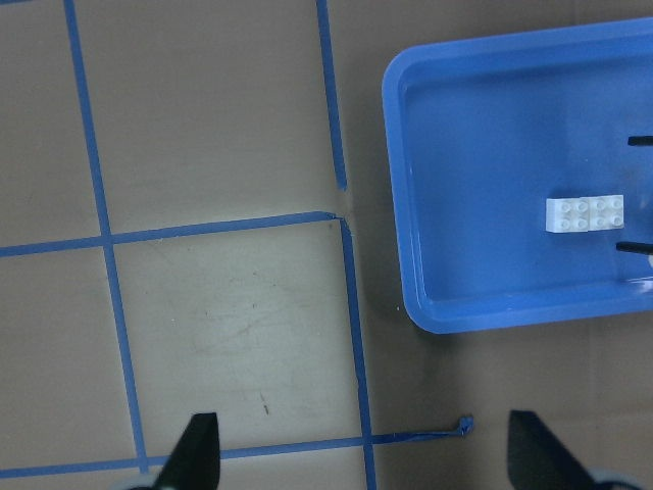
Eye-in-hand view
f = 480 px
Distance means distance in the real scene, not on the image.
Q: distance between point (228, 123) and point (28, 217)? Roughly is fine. 9 inches
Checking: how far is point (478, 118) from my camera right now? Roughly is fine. 18 inches
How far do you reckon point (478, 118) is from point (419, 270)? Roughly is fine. 6 inches
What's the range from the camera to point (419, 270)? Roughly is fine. 19 inches
